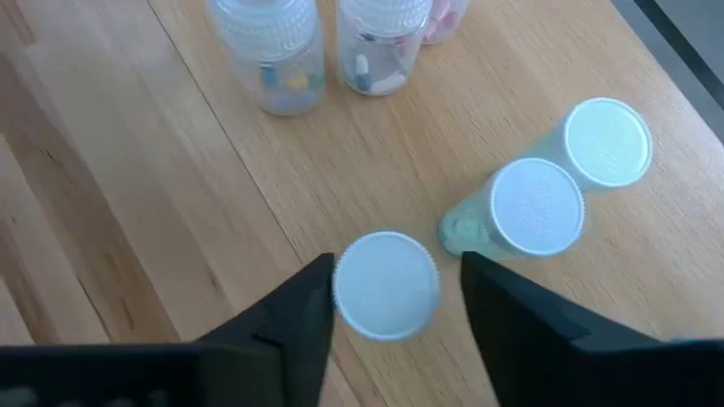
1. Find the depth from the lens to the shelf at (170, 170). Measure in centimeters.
29.6 cm
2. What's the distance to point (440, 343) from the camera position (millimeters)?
148 mm
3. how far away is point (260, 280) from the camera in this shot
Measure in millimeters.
286 mm
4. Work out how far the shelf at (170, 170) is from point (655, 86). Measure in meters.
0.325 m
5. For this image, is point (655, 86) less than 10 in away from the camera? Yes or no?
Yes
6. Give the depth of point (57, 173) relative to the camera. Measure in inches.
11.3 in
